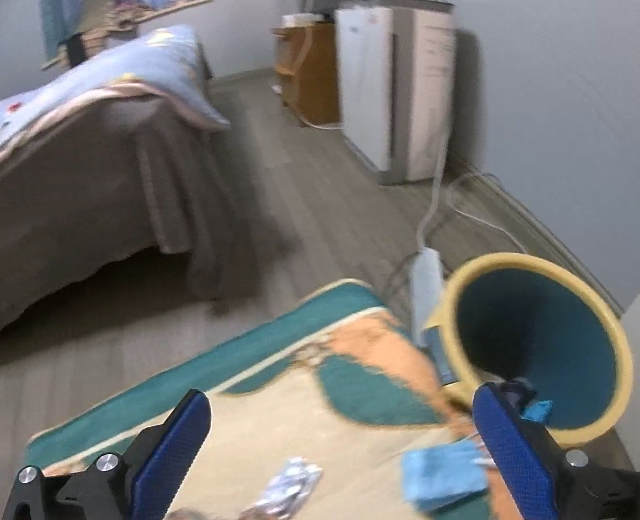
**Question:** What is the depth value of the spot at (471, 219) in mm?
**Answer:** 874 millimetres or so.

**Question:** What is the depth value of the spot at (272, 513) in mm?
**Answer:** 226 millimetres or so.

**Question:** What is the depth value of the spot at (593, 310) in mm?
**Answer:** 320 millimetres or so.

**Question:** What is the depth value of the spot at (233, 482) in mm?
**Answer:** 249 millimetres or so.

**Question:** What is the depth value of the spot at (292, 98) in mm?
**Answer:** 1457 millimetres or so.

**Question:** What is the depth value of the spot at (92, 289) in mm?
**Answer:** 800 millimetres or so.

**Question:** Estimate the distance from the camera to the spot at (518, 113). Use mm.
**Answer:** 693 millimetres or so.

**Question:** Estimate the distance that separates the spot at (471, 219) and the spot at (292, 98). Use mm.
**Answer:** Roughly 1042 millimetres in a straight line.

